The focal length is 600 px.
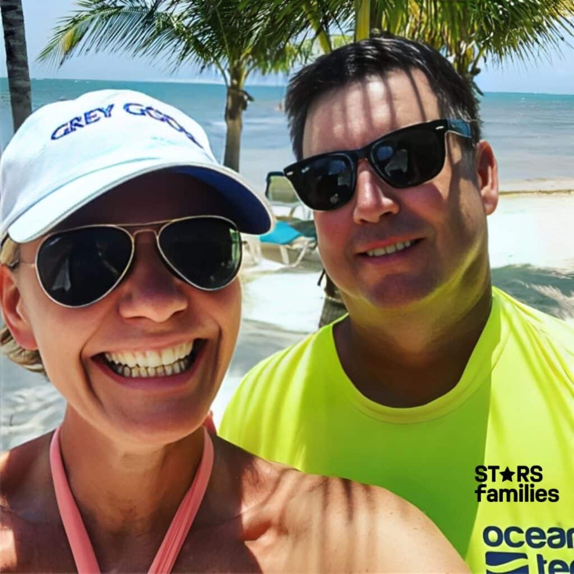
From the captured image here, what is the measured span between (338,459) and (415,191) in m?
0.74

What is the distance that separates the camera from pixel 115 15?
356cm

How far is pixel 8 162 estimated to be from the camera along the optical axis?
1133 mm

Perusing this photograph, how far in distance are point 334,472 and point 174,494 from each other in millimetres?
515

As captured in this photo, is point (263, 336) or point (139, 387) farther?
point (263, 336)

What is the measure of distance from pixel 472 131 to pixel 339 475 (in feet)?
3.48

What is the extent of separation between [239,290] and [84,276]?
28 cm

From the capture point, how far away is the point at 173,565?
3.78 ft

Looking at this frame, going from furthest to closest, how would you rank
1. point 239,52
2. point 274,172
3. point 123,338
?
point 274,172 → point 239,52 → point 123,338

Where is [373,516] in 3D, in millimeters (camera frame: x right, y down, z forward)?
(164, 433, 1141)

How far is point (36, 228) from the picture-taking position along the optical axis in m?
0.98

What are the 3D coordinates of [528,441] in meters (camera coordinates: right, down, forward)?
(0.61, 0.39, 1.51)

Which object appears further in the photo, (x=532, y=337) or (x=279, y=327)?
(x=279, y=327)

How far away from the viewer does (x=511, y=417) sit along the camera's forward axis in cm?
154

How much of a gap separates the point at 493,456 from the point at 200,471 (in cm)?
76

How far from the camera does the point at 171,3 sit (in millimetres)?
3377

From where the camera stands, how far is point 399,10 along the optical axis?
10.4 ft

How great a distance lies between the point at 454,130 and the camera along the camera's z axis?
1683 mm

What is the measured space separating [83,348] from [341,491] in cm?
58

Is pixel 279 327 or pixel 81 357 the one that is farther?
pixel 279 327

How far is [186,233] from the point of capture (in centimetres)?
108

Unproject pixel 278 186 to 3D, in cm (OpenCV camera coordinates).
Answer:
(-12, -141, 850)

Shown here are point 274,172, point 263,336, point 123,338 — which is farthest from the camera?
point 274,172
